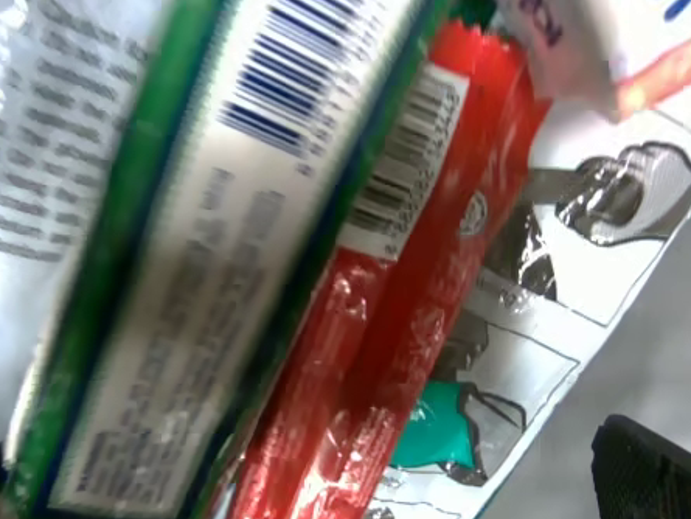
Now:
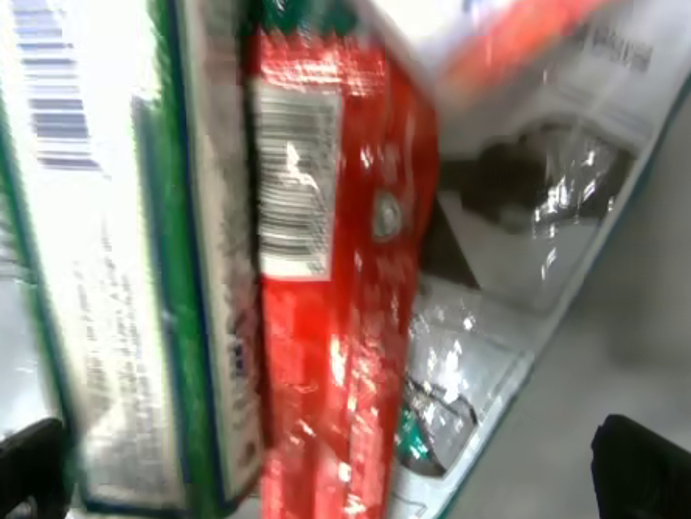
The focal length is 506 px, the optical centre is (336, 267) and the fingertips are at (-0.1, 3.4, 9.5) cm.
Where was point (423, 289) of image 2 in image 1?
[501, 298]
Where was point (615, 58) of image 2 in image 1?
out of view
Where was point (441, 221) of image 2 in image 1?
[533, 228]
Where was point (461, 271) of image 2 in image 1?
[542, 280]
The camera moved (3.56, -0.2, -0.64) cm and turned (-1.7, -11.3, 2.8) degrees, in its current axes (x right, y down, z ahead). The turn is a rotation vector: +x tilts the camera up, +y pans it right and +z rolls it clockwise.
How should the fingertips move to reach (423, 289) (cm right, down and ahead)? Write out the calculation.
Match in image 1: (501, 298)
Lens distortion: small
Corrected for the turn = (501, 298) rotated by (1.7, 11.3, -2.8) degrees = (621, 274)
Parallax in x = 621 − 423 = 198 px
Pixels from centre = 621 − 336 = 285 px
Depth = (focal length × move right − pixels from centre × move ahead) / parallax = (506 × 3.56 − 285 × (-0.64)) / 198 = (1801.36 − (-182.4)) / 198 = 1983.76 / 198 = 10.0 cm
Right of the camera = (x − centre x) × depth / focal length = (423 − 336) × 10.0 / 506 = 1.7 cm
Down from the camera = (y − centre y) × depth / focal length = (289 − 267) × 10.0 / 506 = 0.4 cm
Offset = (right, down, depth) − fingertips = (1.7, 0.4, 10.0) − (-0.1, 3.4, 9.5) = (1.8, -3.0, 0.5) cm
Between the fingers? no
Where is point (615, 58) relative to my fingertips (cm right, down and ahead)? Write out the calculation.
Match in image 1: out of view, so can't triangulate
Estimated depth ≈ 8.3 cm
Right of the camera = (x − centre x) × depth / focal length = (615 − 336) × 8.3 / 506 = 4.6 cm
Down from the camera = (y − centre y) × depth / focal length = (58 − 267) × 8.3 / 506 = -3.4 cm
Offset = (right, down, depth) − fingertips = (4.6, -3.4, 8.3) − (-0.1, 3.4, 9.5) = (4.7, -6.8, -1.2) cm
Between the fingers? no
